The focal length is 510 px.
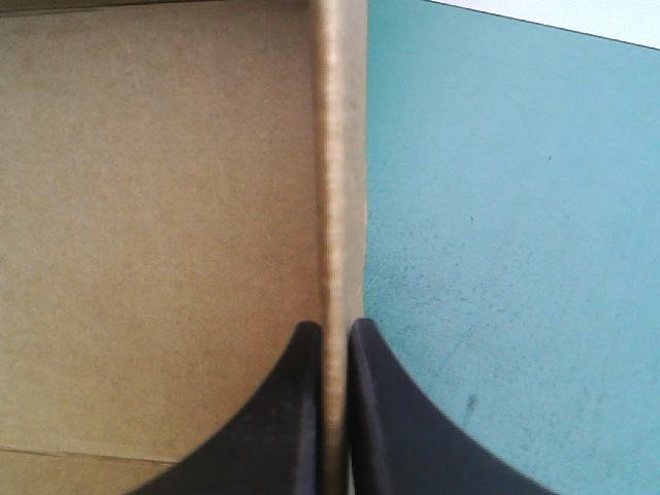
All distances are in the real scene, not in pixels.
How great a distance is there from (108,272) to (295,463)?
14.3 cm

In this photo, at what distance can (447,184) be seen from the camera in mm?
442

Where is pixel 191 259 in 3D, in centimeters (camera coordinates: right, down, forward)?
(-4.9, 1.3, 18.0)

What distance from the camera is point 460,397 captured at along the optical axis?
38.0cm

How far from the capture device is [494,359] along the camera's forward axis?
38.7cm

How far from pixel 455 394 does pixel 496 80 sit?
28.2cm

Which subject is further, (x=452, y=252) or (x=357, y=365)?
(x=452, y=252)

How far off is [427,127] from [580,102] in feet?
0.443

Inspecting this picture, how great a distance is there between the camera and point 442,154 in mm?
453

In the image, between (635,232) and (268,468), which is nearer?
(268,468)

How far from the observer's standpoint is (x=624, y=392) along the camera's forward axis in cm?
36.9

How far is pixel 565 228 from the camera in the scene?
417 millimetres

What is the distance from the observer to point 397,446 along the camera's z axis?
7.1 cm

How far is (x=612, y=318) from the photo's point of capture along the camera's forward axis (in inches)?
15.28

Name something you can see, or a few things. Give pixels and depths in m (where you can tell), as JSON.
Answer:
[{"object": "box", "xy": [155, 206], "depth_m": 0.178}, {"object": "wall", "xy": [340, 155]}]

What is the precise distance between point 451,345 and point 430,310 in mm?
30

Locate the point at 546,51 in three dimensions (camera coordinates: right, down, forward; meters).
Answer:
(0.202, -0.161, 0.480)
